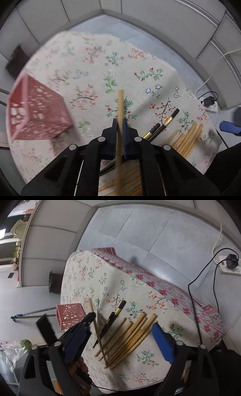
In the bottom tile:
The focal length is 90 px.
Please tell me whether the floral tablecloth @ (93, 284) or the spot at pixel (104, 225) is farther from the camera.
That would be the spot at pixel (104, 225).

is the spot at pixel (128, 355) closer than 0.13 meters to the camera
Nope

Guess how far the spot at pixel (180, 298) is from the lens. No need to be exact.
That's 15 centimeters.

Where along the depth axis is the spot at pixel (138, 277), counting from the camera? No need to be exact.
Estimated at 18 centimeters.

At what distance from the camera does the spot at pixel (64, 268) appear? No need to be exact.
I'd say 108 centimeters.

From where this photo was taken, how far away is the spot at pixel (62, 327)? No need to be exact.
Roughly 28 centimeters.

